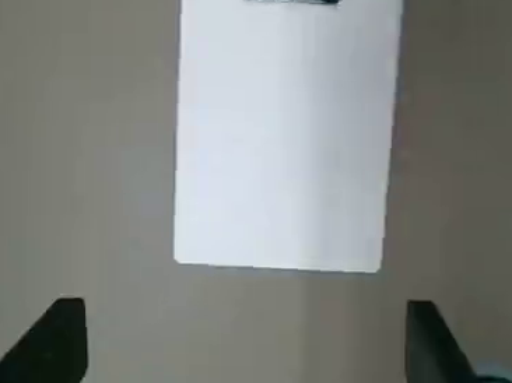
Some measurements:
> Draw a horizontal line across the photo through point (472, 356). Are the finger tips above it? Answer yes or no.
Yes
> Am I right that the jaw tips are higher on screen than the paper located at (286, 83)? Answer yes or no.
No
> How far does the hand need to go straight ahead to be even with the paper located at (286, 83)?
16.2 in
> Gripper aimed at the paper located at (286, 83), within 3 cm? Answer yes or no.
No
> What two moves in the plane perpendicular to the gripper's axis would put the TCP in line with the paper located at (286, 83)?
Right by 0.4 in; up by 2.0 in
